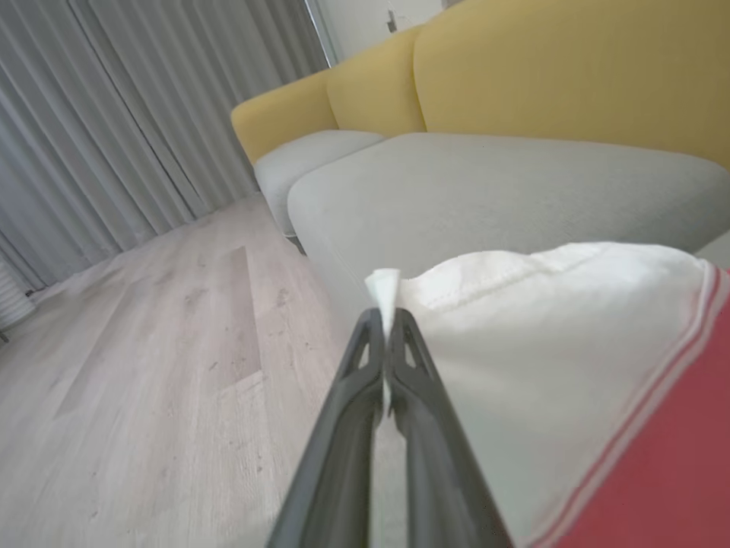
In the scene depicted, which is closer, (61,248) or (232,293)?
(232,293)

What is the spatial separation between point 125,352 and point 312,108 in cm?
175.0

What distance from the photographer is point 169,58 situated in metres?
2.80

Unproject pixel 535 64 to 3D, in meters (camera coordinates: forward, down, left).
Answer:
(0.802, -0.459, -0.373)

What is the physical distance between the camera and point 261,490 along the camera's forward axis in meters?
0.70

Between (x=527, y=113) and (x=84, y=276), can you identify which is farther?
(x=84, y=276)

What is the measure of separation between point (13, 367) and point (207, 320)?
3.692 feet

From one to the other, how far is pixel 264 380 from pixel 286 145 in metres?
1.60

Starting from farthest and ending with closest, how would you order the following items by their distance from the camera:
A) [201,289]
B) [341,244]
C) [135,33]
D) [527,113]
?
[135,33]
[201,289]
[527,113]
[341,244]

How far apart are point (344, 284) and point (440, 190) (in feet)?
0.78

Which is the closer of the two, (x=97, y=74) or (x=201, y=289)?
(x=201, y=289)

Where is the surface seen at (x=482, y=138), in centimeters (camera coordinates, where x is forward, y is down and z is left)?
(93.8, -34.4, -29.7)

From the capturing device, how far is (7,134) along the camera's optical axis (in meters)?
2.64

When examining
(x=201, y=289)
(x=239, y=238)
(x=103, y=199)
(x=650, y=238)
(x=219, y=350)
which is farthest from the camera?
(x=103, y=199)

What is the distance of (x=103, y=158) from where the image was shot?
287.5 cm

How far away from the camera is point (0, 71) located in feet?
8.26

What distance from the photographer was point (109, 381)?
1280mm

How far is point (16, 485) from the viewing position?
0.97 m

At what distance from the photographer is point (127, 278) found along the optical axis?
2.36m

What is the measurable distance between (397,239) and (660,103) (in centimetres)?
49.0

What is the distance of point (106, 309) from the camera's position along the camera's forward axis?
1.98 meters

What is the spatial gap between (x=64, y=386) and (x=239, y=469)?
1058mm

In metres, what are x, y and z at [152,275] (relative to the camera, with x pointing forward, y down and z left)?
(2.219, 0.008, 1.241)
